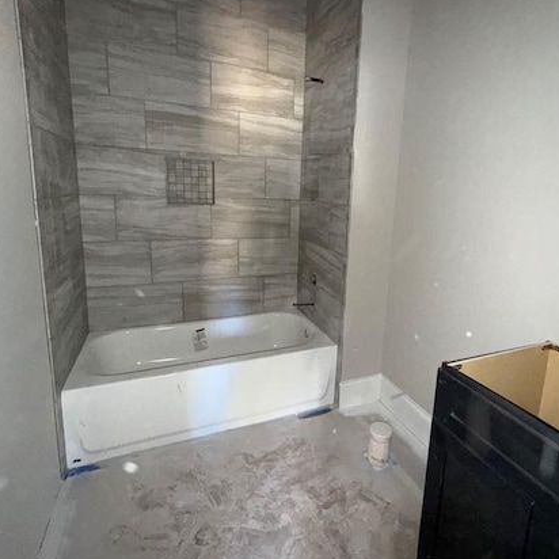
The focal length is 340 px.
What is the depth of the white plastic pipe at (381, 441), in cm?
171.1
